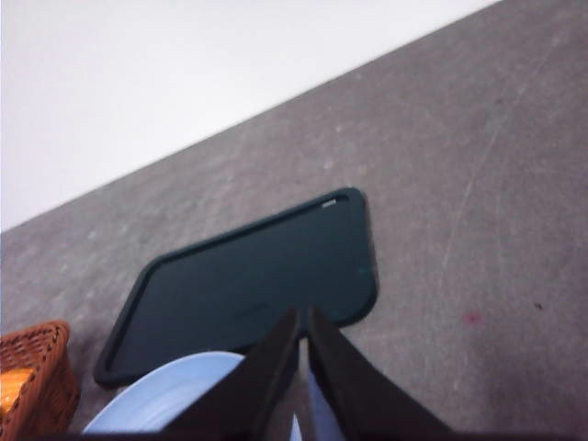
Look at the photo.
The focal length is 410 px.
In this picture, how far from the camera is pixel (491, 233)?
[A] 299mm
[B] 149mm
A
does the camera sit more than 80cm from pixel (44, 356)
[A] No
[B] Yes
A
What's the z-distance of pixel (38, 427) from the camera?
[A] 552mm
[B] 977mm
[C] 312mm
C
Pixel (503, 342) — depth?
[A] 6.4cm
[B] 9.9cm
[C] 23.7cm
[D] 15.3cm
C
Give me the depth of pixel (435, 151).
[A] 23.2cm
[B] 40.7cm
B
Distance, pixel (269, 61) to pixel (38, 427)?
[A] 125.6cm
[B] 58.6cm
B
